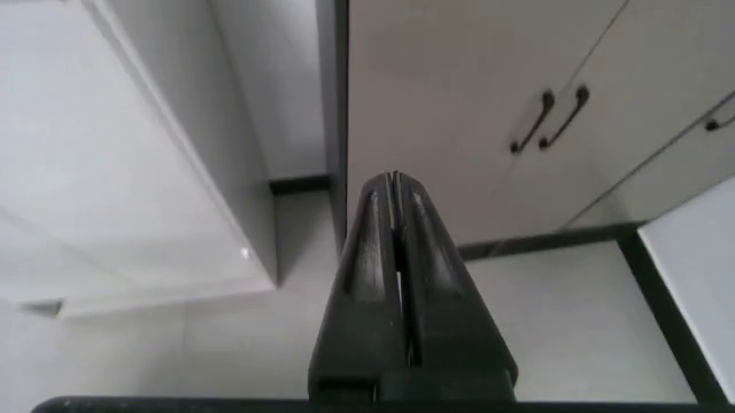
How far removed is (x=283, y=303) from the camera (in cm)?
105.8

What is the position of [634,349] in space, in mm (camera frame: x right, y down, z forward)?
(809, 435, 1131)

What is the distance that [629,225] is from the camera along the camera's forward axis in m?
1.228

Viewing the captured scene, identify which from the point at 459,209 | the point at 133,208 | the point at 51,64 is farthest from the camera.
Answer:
the point at 459,209

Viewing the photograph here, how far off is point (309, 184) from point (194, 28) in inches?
26.37

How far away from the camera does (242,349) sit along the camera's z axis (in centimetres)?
100.3

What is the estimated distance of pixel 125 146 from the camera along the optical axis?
497 millimetres

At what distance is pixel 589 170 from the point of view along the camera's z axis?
2.854ft

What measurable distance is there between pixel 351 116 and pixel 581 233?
3.248ft

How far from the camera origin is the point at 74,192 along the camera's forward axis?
57.6 cm

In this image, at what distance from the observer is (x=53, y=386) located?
36.22 inches

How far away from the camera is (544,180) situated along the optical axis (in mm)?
879

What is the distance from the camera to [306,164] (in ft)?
3.952

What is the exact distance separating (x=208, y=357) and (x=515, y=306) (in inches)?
34.48

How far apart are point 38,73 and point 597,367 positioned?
1376 millimetres

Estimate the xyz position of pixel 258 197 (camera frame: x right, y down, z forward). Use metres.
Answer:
(-0.271, -0.018, 0.965)

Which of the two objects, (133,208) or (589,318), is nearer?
(133,208)

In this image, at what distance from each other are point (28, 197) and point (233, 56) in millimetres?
439

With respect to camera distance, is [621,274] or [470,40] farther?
[621,274]

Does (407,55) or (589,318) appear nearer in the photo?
(407,55)

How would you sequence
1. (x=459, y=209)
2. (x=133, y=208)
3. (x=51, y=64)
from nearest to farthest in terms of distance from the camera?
(x=51, y=64) → (x=133, y=208) → (x=459, y=209)

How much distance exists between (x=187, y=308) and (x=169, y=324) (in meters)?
0.058

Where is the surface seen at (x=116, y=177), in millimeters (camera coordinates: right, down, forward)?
(-368, -41, 558)
